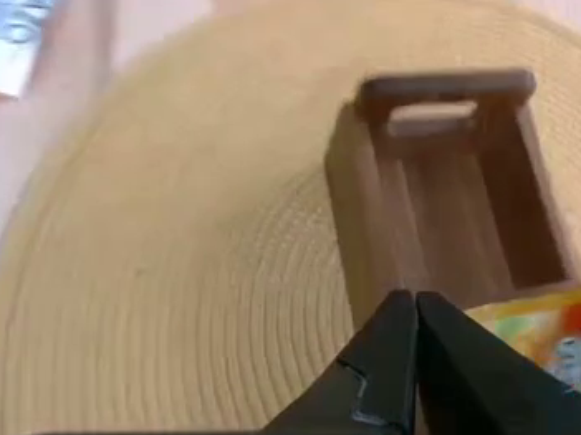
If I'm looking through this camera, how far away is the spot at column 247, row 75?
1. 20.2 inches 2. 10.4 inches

2. 10.4 inches

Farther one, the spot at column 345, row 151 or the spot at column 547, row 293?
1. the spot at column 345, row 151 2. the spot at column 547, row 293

1. the spot at column 345, row 151

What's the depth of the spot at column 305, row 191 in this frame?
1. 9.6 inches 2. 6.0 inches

1. 9.6 inches

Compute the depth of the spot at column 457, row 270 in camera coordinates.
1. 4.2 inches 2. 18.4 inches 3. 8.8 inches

3. 8.8 inches

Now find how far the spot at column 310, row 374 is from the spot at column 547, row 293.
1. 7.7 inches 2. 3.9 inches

2. 3.9 inches

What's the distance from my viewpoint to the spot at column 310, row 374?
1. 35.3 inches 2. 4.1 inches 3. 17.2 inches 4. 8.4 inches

4. 8.4 inches

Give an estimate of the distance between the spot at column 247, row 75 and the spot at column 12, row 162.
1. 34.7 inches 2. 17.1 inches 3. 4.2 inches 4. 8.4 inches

3. 4.2 inches

